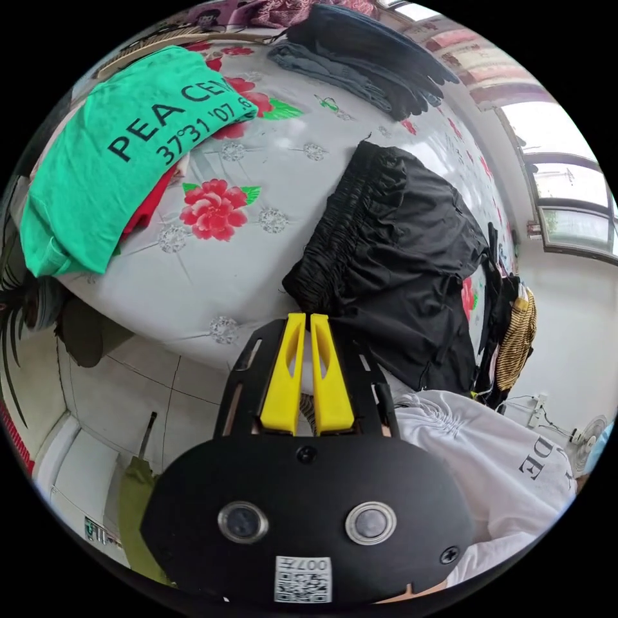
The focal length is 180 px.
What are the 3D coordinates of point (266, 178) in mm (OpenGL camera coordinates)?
(-60, 182, -201)

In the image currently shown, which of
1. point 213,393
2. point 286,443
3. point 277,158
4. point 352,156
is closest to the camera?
point 286,443

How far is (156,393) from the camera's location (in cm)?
84.3

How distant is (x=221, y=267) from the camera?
194 mm

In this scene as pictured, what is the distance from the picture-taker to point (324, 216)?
0.764 ft

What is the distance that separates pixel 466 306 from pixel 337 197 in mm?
580

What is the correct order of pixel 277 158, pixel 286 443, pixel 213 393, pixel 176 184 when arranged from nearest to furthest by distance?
pixel 286 443
pixel 176 184
pixel 277 158
pixel 213 393

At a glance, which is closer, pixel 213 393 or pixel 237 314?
pixel 237 314

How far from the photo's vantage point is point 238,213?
0.641 ft

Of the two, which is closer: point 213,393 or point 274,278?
point 274,278

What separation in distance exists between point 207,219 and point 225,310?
0.374 feet

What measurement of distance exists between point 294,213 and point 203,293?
15.7cm

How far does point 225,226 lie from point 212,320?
11.3 cm

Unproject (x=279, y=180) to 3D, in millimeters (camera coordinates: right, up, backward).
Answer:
(-42, 183, -209)

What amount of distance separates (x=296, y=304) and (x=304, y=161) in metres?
0.218

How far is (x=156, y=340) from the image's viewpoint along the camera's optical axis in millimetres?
180

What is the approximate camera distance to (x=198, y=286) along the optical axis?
0.184 metres

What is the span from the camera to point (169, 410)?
2.902 ft

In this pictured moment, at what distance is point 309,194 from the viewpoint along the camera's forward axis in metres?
0.229

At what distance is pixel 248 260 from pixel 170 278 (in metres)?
0.096

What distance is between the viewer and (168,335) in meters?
0.179

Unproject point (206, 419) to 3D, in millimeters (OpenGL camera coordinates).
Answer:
(-711, -725, -989)
